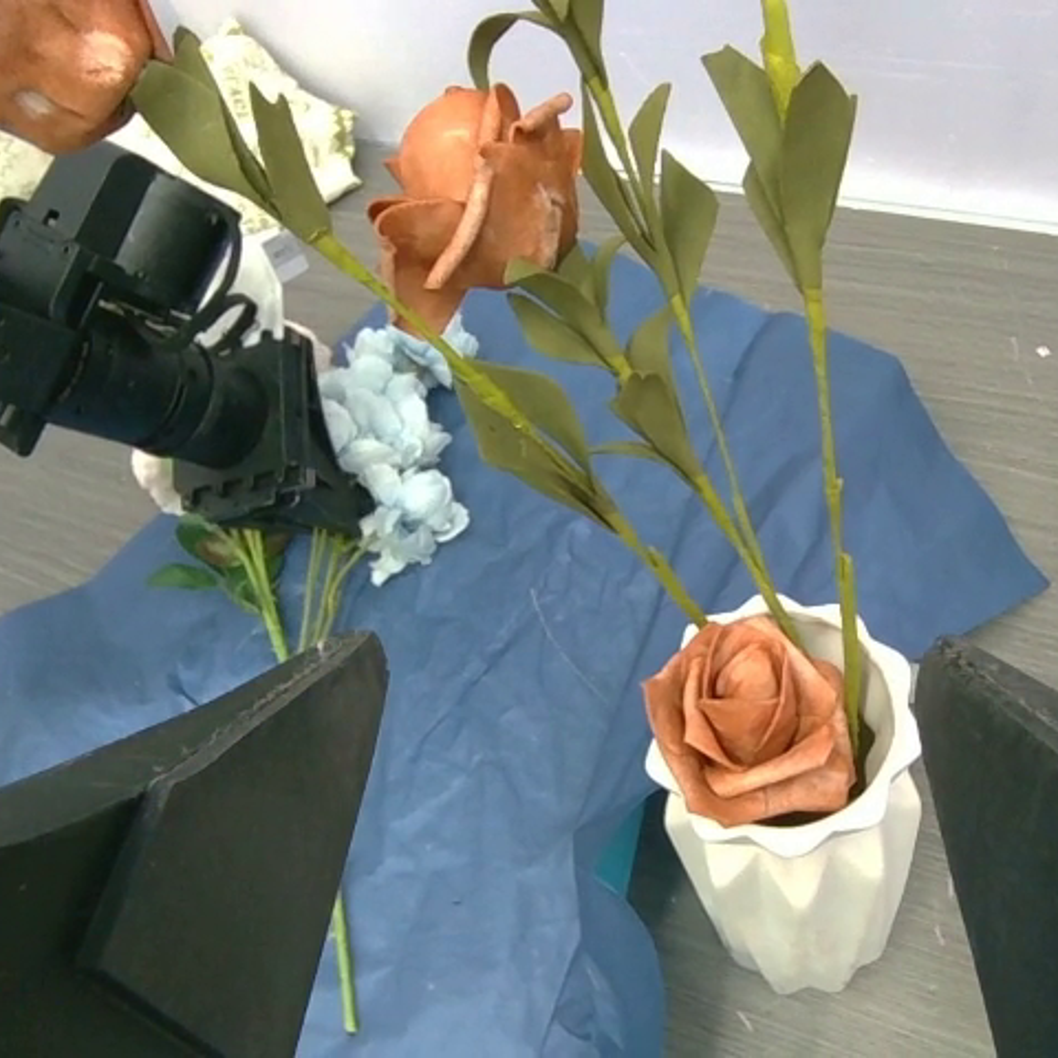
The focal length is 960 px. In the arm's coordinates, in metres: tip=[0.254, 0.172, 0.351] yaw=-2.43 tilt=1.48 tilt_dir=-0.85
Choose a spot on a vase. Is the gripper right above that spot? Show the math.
Vase: pixel (799, 887)
Where the gripper would land: (729, 884)
Gap right in the picture ~ 0.018 m
Gap up in the picture ~ -0.002 m
Picture right, in the arm's axes = (cos(yaw), sin(yaw)) = (cos(-2.43), sin(-2.43)) = (-0.757, -0.653)
Picture up, in the arm's axes = (-sin(yaw), cos(yaw)) = (0.653, -0.757)
Move = gap right * picture right + gap up * picture up = 0.018 * (-0.757, -0.653) + (-0.002) * (0.653, -0.757) = (-0.015, -0.010) m
Goal = tip + move = (0.254, 0.172) + (-0.015, -0.010) = (0.239, 0.162) m
Distance to move = sqrt((-0.015)**2 + (-0.010)**2) = 0.018 m
Lined up (within 0.02 m)? 0.018 < 0.02, so yes
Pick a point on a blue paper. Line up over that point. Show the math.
Blue paper: pixel (505, 964)
Where the gripper would land: (729, 884)
Gap right in the picture ~ -0.124 m
Gap up in the picture ~ 0.020 m (as if seen from straight overhead; perspective puts the point's pixel below the landing spot)
Picture right, in the arm's axes = (cos(yaw), sin(yaw)) = (cos(-2.43), sin(-2.43)) = (-0.757, -0.653)
Picture up, in the arm's axes = (-sin(yaw), cos(yaw)) = (0.653, -0.757)
Move = gap right * picture right + gap up * picture up = -0.124 * (-0.757, -0.653) + 0.020 * (0.653, -0.757) = (0.107, 0.066) m
Goal = tip + move = (0.254, 0.172) + (0.107, 0.066) = (0.361, 0.238) m
Distance to move = sqrt(0.107**2 + 0.066**2) = 0.126 m
Already lined up (within 0.02 m)? 0.126 >= 0.02, so no
